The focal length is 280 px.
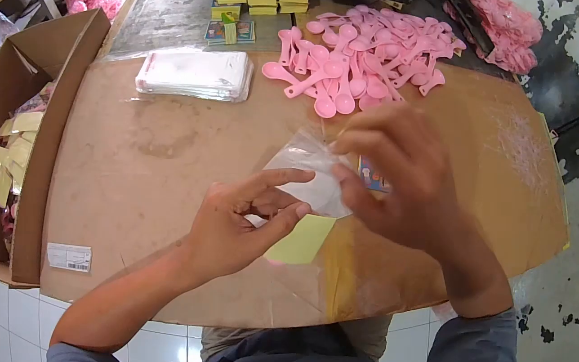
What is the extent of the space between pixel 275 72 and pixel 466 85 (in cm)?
44.9

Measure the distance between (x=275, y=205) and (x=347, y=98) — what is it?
0.258 meters

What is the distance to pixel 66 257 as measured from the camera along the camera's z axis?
1.001 feet

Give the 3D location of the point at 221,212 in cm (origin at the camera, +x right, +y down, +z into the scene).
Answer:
(-5.8, 2.8, 23.2)

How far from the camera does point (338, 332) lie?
468mm

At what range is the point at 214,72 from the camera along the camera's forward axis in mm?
404

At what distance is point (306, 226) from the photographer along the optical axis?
28.4 centimetres

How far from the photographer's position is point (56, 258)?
0.986 ft

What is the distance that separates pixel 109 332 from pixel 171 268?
0.451ft

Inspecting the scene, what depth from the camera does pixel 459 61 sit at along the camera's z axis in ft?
1.852

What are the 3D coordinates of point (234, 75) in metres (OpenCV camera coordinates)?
(-0.085, -0.165, 0.406)

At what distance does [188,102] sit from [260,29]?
0.233 metres

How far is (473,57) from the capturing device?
0.584 m

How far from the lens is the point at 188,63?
1.334ft

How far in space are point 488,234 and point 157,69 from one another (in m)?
0.673

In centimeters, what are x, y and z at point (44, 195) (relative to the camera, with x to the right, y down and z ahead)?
(-40.1, 3.1, 32.3)

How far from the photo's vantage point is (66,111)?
37.5 centimetres

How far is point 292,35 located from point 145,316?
52.5 cm
